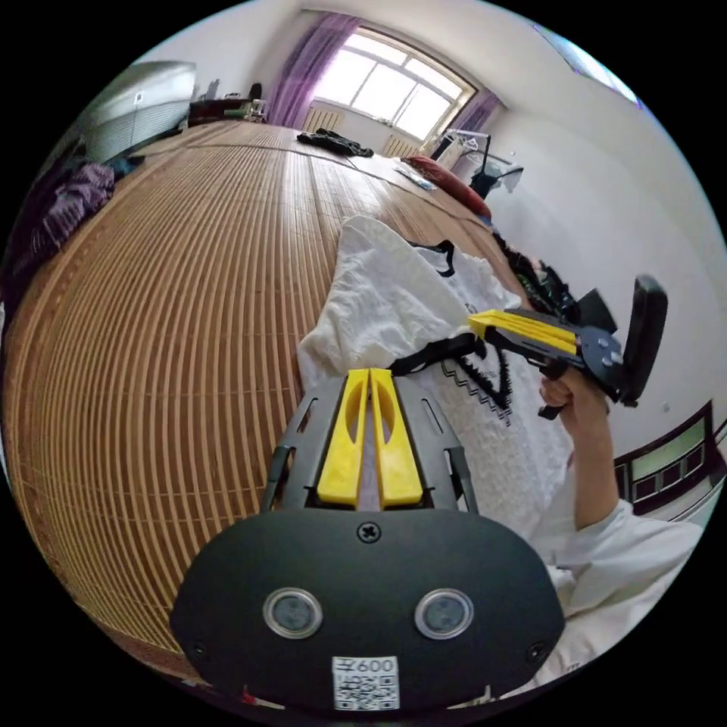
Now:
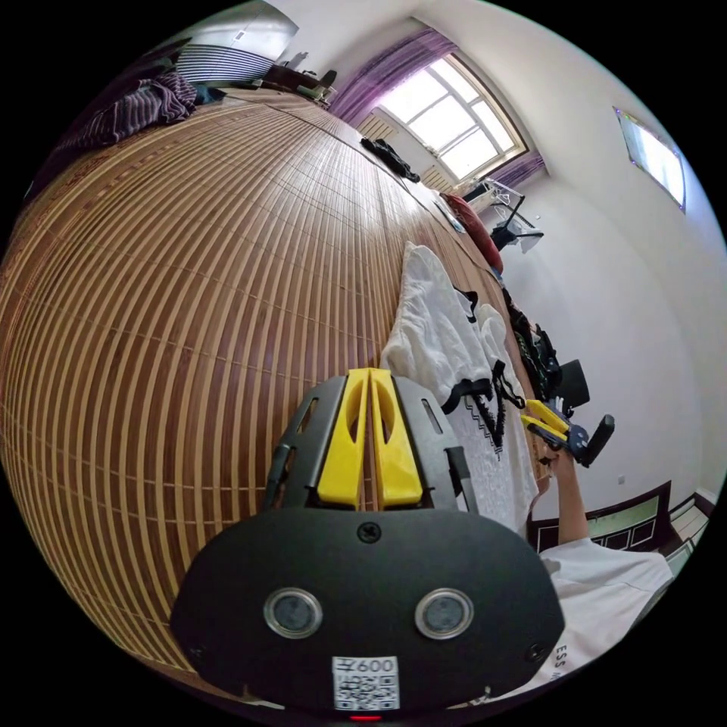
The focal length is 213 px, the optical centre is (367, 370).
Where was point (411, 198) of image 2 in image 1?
[361, 174]
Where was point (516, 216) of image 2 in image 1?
[489, 158]
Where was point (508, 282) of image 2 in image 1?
[501, 225]
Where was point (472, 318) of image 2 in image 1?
[448, 271]
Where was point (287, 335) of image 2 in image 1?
[202, 360]
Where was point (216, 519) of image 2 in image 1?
[168, 520]
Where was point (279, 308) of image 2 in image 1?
[194, 339]
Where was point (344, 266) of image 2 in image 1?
[261, 273]
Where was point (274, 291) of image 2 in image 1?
[189, 325]
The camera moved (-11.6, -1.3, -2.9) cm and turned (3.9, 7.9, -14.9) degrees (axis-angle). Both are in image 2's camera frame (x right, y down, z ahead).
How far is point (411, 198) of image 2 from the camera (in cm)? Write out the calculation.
Match in image 1: (361, 174)
Lens distortion: too large to triangulate
Depth by eye ≈ 75.0 cm
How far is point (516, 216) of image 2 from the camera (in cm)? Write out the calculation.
Match in image 1: (489, 158)
Lens distortion: too large to triangulate
Depth by eye ≈ 292.4 cm
